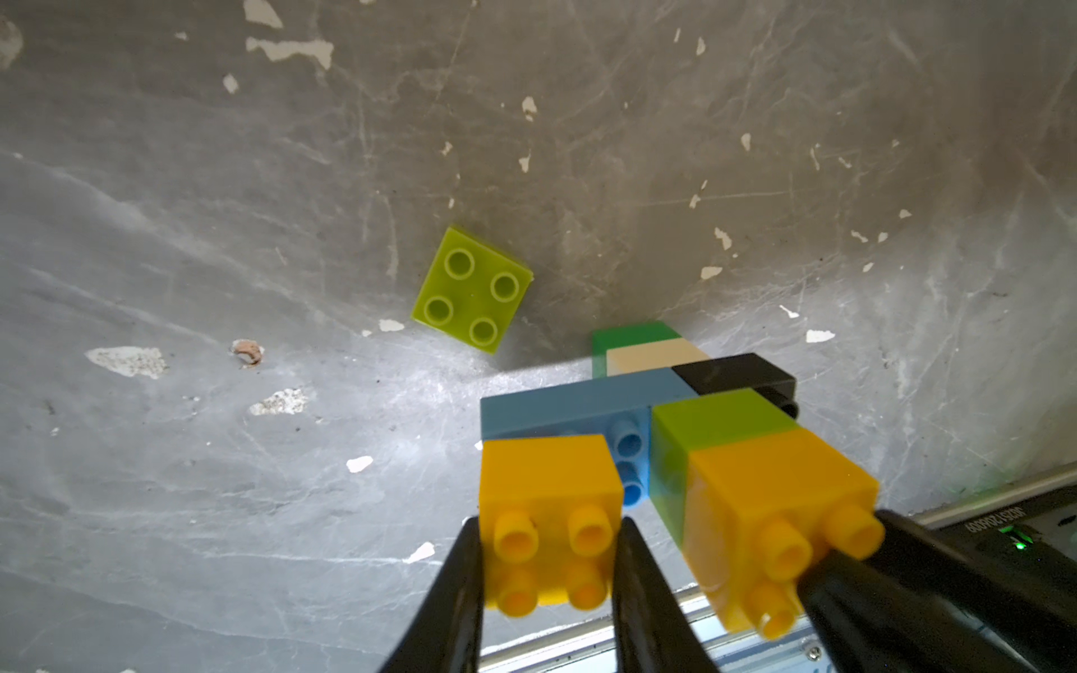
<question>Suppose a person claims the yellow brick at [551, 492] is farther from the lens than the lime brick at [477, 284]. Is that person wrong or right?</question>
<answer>wrong</answer>
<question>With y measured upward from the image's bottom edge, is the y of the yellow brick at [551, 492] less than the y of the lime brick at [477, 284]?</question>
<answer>yes</answer>
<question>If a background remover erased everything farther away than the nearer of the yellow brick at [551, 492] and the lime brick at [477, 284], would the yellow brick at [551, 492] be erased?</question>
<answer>no</answer>
